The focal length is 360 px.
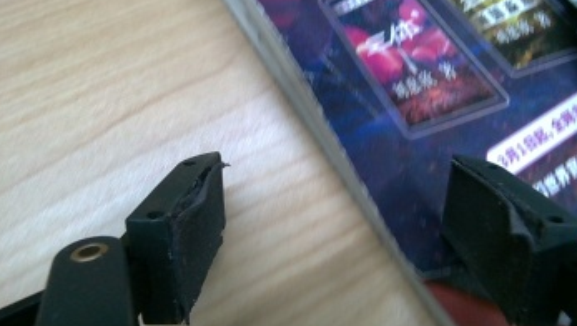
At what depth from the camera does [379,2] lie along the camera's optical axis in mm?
130

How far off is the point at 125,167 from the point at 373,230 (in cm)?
7.7

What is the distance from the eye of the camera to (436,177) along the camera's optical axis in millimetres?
104

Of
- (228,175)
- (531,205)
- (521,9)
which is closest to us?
(531,205)

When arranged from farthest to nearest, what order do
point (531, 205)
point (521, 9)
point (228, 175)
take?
point (521, 9) → point (228, 175) → point (531, 205)

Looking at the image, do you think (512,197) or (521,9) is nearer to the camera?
(512,197)

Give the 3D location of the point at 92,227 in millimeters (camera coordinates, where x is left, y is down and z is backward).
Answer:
(55, 18, -102)

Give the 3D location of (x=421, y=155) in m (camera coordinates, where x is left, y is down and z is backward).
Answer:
(-0.042, -0.002, -0.112)

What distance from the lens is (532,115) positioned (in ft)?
0.392

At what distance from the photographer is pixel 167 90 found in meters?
0.118

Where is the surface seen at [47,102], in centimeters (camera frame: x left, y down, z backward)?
(7.5, -1.9, -11.3)

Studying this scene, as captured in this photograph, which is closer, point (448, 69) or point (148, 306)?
point (148, 306)

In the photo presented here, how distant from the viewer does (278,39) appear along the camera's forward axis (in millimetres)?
124

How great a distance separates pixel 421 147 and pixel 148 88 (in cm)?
9.0

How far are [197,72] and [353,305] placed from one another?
88 mm

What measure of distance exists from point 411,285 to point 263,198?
5.0 cm

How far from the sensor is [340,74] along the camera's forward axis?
119 mm

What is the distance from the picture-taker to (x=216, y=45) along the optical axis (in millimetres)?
126

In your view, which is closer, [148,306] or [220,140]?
[148,306]

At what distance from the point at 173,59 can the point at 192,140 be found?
0.102ft

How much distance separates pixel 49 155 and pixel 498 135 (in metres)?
0.140

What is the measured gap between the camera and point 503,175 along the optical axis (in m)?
0.078

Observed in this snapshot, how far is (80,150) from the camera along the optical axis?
0.109 meters
